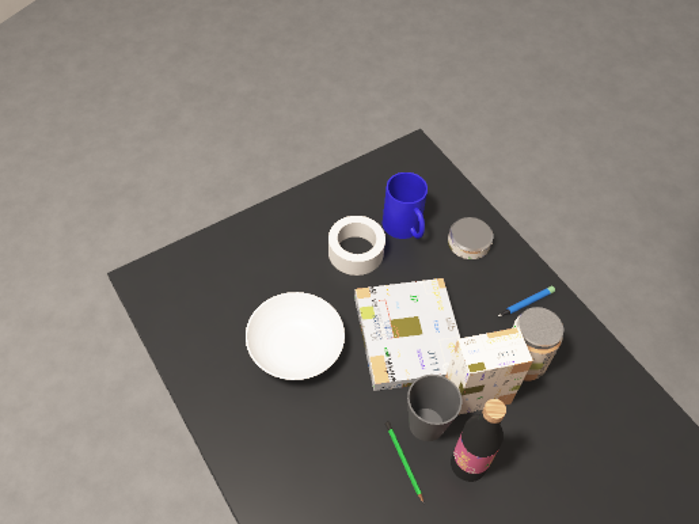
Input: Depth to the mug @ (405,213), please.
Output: 4.8 ft
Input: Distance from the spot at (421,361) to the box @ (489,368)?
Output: 0.6 ft
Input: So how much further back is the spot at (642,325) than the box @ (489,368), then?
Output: 4.0 ft
